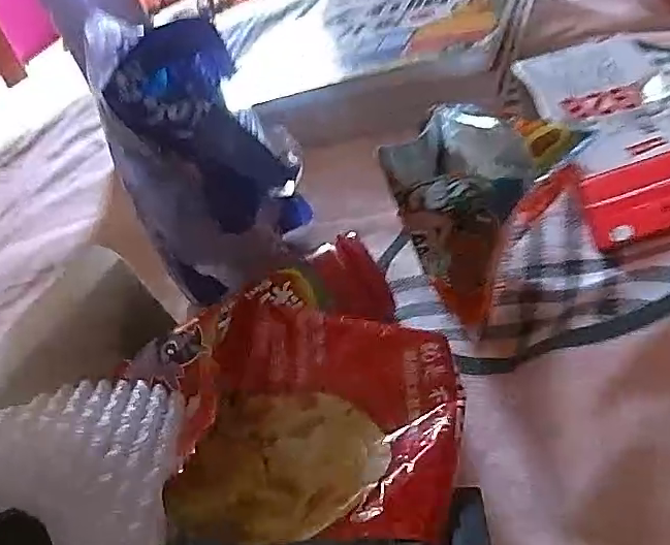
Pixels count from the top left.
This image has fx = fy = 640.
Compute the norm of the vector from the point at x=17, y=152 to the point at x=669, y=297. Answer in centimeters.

68.5

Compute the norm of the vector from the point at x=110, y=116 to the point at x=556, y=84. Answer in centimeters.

14.6

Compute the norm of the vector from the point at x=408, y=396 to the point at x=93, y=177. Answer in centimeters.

37.6

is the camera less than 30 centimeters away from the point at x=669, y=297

Yes.

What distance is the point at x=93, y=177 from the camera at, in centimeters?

43.9

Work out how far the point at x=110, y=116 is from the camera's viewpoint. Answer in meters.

0.180

